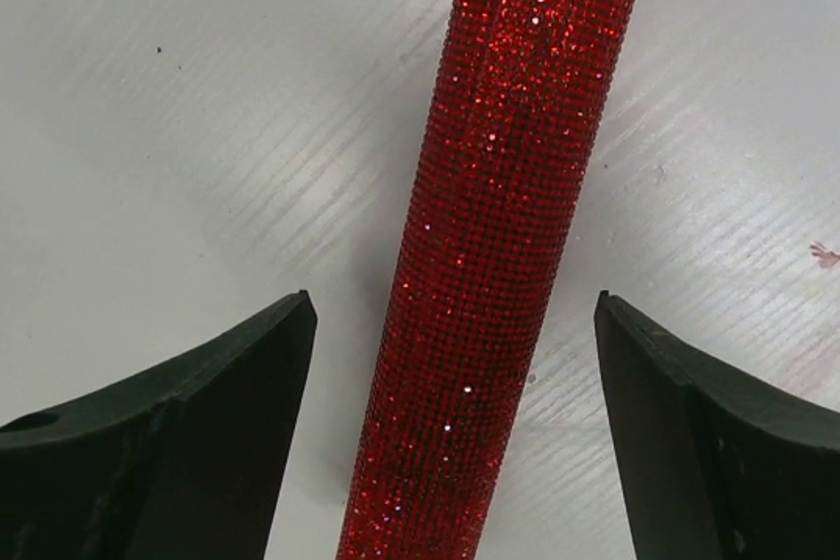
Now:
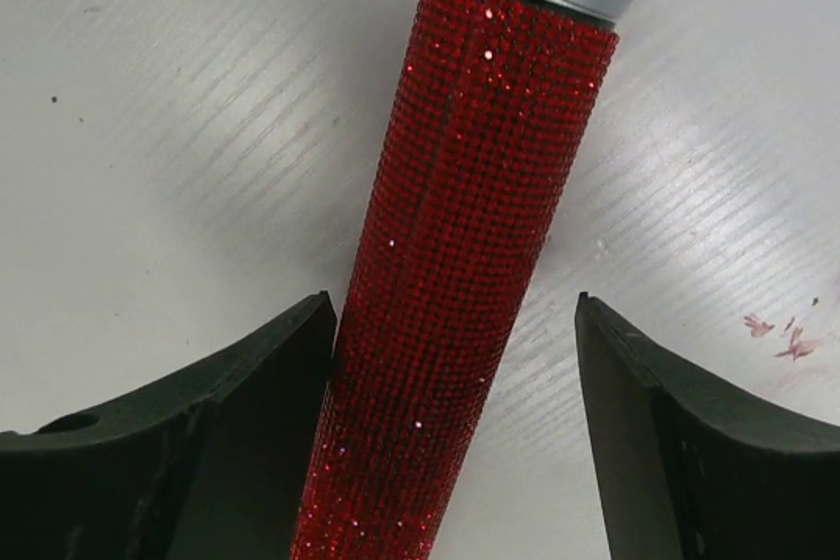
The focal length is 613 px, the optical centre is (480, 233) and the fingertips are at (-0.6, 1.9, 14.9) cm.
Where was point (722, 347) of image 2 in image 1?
[790, 280]
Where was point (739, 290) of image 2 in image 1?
[801, 218]
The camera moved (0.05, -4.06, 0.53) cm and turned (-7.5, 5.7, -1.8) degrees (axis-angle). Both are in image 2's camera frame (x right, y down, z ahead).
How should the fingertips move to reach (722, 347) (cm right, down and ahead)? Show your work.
Match in image 1: (790, 280)
Lens distortion: small
With the camera's turn undone = (790, 280) rotated by (7.5, -5.7, 1.8) degrees = (716, 208)
Shift in y = 208 - 347 = -139 px
Pixels from centre = 208 - 233 = -25 px
Depth = (focal length * move down - pixels from centre * move ahead) / shift = (613 * (-4.06) - (-25) * 0.53) / (-139) = (-2488.78 - (-13.25)) / (-139) = -2475.53 / (-139) = 17.8 cm
Right of the camera = (x - centre x) * depth / focal length = (722 - 480) * 17.8 / 613 = 7.0 cm
Down from the camera = (y - centre y) * depth / focal length = (347 - 233) * 17.8 / 613 = 3.3 cm
From the fingertips = (right, down, depth) - fingertips = (7.0, 3.3, 17.8) - (-0.6, 1.9, 14.9) = (7.6, 1.4, 2.9) cm
Is that point where the fingertips would close? no
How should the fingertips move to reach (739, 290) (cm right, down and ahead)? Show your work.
Match in image 1: (801, 218)
Lens distortion: small
With the camera's turn undone = (801, 218) rotated by (7.5, -5.7, 1.8) degrees = (731, 148)
Shift in y = 148 - 290 = -142 px
Pixels from centre = 148 - 233 = -85 px
Depth = (focal length * move down - pixels from centre * move ahead) / shift = (613 * (-4.06) - (-85) * 0.53) / (-142) = (-2488.78 - (-45.05)) / (-142) = -2443.73 / (-142) = 17.2 cm
Right of the camera = (x - centre x) * depth / focal length = (739 - 480) * 17.2 / 613 = 7.3 cm
Down from the camera = (y - centre y) * depth / focal length = (290 - 233) * 17.2 / 613 = 1.6 cm
From the fingertips = (right, down, depth) - fingertips = (7.3, 1.6, 17.2) - (-0.6, 1.9, 14.9) = (7.9, -0.3, 2.3) cm
Is that point where the fingertips would close? no
